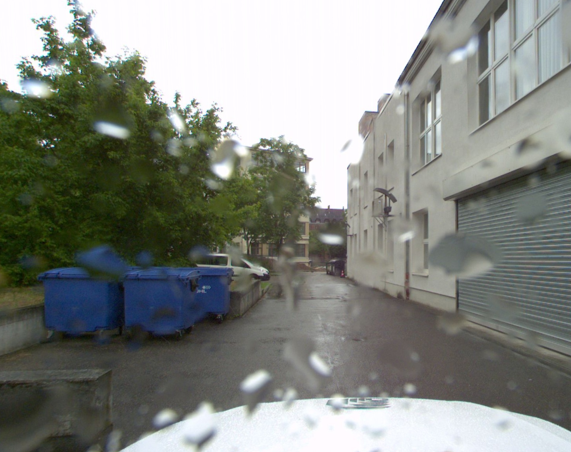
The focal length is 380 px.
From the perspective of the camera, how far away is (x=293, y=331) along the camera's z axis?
8.25 metres

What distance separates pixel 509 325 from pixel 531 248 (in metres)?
1.75

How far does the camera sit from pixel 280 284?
24499 millimetres

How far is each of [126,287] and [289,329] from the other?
334cm

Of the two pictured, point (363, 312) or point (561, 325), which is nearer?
point (561, 325)

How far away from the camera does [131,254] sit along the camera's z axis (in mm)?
13151

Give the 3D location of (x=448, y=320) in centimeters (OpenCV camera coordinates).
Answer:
(425, 240, 913)

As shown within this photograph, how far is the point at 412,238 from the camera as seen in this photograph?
545 inches

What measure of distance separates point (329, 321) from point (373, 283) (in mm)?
10970

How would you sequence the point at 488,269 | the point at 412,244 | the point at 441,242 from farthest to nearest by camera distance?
1. the point at 412,244
2. the point at 441,242
3. the point at 488,269

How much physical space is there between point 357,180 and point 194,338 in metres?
19.5

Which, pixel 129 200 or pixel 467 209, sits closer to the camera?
pixel 467 209

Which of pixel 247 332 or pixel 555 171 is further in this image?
pixel 247 332

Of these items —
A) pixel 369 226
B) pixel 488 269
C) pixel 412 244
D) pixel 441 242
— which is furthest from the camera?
pixel 369 226

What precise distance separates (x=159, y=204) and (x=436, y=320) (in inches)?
364

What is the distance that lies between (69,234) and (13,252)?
4.27ft

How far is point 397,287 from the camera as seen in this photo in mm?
15259

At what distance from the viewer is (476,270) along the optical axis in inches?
345

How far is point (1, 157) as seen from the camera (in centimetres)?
1214

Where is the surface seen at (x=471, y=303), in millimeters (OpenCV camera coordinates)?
(4729, 1915, 8854)

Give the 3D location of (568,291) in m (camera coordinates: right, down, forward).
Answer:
(4.64, 1.04, 5.45)

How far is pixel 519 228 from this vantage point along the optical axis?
22.6 feet

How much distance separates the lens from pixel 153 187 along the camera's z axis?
12960 mm
